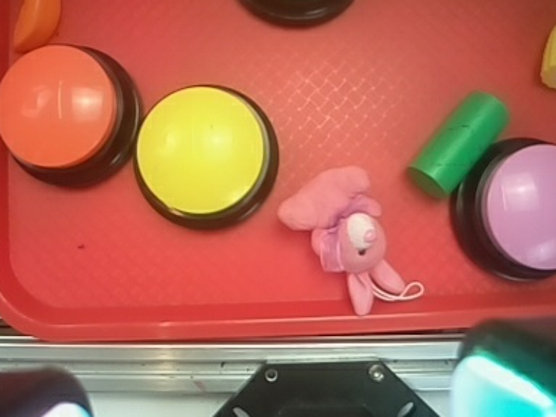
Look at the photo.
1. Say the depth of the surface at (x=321, y=163).
~29.3 centimeters
2. Distance, the surface at (x=341, y=367) to the surface at (x=431, y=186)?
~11.6 centimeters
3. Now find how far the surface at (x=423, y=409) is from the surface at (x=20, y=357).
~24.3 centimeters
4. does the surface at (x=341, y=367) exceed 50 centimeters in distance from the camera
No
5. How far does the surface at (x=299, y=129) sit from the surface at (x=321, y=163)?
~2.5 centimeters
6. What's the camera depth reading for the surface at (x=299, y=129)?
~29.5 centimeters
